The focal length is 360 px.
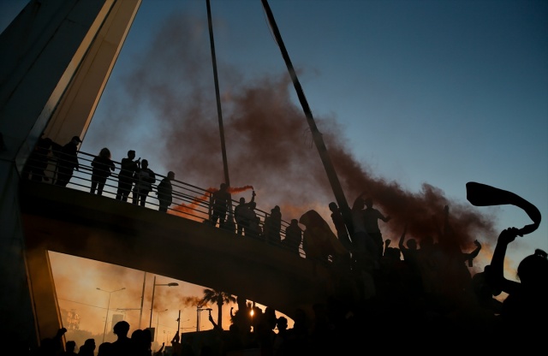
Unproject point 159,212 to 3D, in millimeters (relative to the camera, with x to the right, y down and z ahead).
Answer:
(-2858, 867, 8883)

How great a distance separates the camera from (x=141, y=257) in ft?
32.3

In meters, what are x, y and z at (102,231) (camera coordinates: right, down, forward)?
(-4.25, 1.32, 8.79)

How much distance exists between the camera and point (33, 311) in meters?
7.32

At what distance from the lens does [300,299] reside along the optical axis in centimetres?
1194

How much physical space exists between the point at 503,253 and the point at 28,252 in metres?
10.4

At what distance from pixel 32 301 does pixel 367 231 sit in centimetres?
766

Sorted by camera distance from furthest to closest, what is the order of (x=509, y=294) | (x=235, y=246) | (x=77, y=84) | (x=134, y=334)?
(x=77, y=84) > (x=235, y=246) > (x=134, y=334) > (x=509, y=294)

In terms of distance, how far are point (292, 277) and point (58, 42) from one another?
914cm

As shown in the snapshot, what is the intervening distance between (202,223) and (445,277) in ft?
19.4

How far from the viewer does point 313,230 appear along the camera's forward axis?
909cm

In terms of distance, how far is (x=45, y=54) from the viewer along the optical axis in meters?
8.86

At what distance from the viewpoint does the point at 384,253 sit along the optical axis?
27.6ft

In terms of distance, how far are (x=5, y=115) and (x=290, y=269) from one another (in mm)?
7966

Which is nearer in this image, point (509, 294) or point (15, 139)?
point (509, 294)

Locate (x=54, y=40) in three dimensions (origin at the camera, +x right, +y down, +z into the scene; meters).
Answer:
(-5.70, -3.57, 9.22)

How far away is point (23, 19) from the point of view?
9.31 m

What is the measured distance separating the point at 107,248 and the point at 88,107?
7.14 m

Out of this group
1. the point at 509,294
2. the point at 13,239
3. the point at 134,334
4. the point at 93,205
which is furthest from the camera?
the point at 93,205

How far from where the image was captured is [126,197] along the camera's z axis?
8852mm

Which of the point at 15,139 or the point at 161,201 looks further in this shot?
the point at 161,201

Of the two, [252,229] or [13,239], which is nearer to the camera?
[13,239]

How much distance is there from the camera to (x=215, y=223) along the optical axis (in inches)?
387
